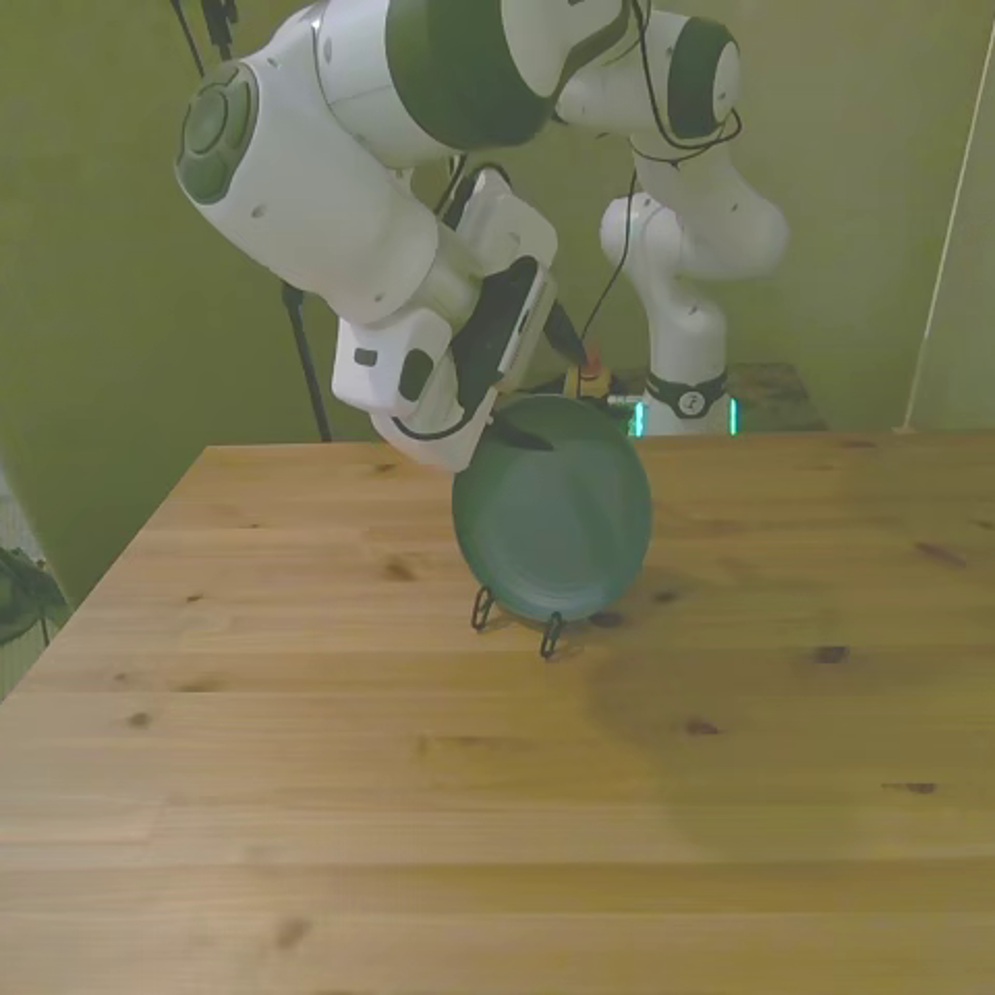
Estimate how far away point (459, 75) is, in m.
0.398
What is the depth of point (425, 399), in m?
0.527
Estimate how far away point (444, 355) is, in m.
0.532
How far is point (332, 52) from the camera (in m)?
0.428
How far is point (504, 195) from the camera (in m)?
0.549
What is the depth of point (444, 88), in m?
0.401
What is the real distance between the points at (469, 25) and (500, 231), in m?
0.170
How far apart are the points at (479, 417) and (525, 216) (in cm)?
14.6
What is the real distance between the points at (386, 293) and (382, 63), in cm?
12.0
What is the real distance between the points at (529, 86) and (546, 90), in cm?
1.7
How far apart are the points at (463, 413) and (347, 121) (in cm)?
19.9
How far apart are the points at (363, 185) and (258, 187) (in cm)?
5.8
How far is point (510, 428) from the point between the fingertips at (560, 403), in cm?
7.4
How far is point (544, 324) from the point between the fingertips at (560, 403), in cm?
7.8
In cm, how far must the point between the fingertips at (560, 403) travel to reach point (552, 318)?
8.0
